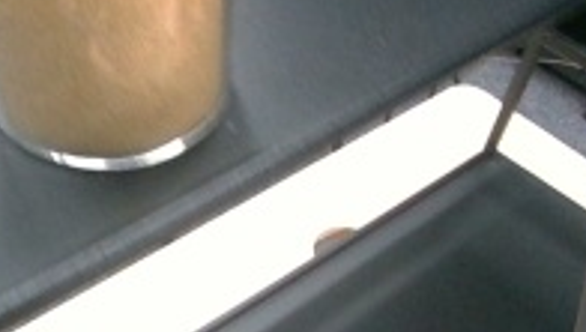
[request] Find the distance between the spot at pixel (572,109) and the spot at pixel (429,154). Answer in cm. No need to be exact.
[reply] 110 cm.
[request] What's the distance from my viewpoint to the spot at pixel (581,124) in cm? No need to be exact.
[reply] 154 cm.
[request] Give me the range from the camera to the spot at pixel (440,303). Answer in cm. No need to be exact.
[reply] 47 cm.
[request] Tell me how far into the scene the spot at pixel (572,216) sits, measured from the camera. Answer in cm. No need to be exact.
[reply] 55 cm.
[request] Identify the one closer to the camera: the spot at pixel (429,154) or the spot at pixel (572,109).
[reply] The spot at pixel (429,154).
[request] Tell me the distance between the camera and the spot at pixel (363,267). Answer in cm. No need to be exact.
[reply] 49 cm.
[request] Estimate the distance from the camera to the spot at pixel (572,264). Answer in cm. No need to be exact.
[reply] 51 cm.
